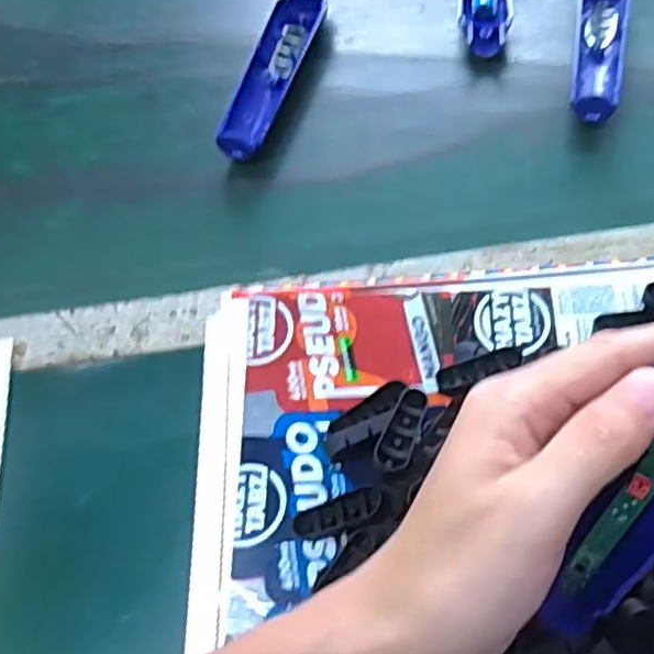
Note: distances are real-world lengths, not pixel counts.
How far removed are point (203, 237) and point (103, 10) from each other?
254 mm

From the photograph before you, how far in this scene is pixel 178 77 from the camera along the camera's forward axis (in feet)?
1.726

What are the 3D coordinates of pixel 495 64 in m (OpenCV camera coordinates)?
(0.132, -0.200, 0.503)

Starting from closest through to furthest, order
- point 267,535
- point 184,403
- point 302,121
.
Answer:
1. point 267,535
2. point 184,403
3. point 302,121

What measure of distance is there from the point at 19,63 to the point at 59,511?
1.186ft

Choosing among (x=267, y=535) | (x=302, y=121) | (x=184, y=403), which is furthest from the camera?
(x=302, y=121)

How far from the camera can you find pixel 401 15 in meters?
0.538

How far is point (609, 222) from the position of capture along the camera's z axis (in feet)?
1.434

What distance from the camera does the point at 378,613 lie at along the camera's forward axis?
205mm

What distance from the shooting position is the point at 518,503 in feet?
0.623

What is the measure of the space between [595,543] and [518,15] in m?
0.435

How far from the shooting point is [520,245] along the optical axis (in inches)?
16.37

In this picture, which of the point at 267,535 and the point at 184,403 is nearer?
the point at 267,535

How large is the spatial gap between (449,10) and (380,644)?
19.10 inches

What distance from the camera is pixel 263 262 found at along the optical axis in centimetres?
46.9

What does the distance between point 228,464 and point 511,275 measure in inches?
7.45

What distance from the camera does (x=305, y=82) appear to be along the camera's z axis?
1.682 ft

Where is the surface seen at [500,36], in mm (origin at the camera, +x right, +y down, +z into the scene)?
(131, -212, 482)

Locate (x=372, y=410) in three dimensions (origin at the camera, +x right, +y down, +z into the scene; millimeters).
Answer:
(28, 43, 364)

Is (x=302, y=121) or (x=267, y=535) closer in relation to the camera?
(x=267, y=535)

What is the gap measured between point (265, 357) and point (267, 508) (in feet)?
0.267

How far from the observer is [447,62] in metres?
0.514
